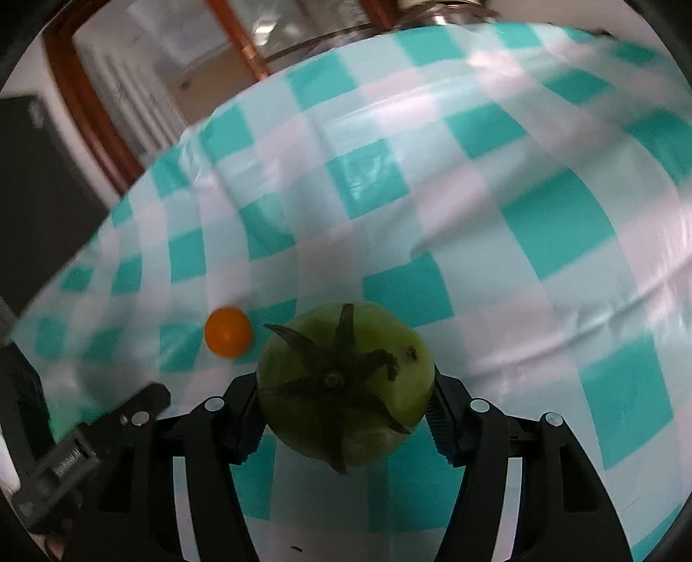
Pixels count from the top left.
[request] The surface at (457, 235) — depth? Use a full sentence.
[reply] The camera sees the surface at (457, 235) at a depth of 15.4 centimetres.
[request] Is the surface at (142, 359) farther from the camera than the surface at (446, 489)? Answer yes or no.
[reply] yes
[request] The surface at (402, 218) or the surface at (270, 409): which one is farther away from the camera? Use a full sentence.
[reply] Checking the surface at (402, 218) against the surface at (270, 409), the farther from the camera turns out to be the surface at (402, 218).
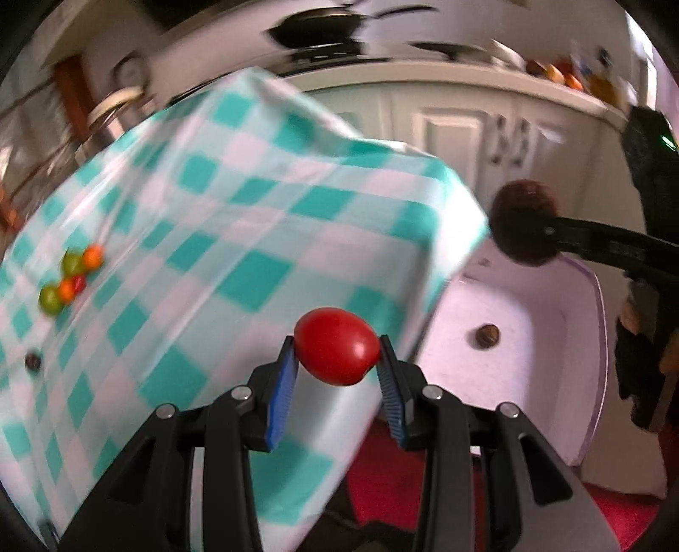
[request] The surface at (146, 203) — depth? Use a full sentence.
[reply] The camera sees the surface at (146, 203) at a depth of 32.6 centimetres.
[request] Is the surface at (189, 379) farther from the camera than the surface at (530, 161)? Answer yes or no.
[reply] no
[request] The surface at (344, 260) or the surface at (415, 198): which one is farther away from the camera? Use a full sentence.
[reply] Checking the surface at (344, 260) against the surface at (415, 198), the farther from the camera turns out to be the surface at (415, 198).
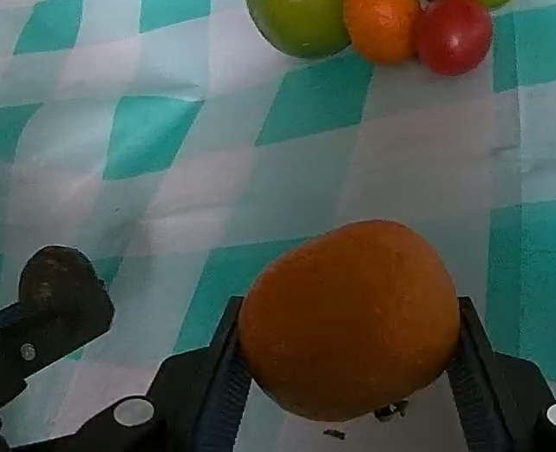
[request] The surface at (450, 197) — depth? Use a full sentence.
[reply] The camera sees the surface at (450, 197) at a depth of 16.6 centimetres.
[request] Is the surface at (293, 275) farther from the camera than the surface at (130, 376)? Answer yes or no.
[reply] no
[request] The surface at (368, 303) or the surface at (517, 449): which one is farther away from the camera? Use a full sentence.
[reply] Checking the surface at (368, 303) against the surface at (517, 449), the farther from the camera turns out to be the surface at (368, 303).
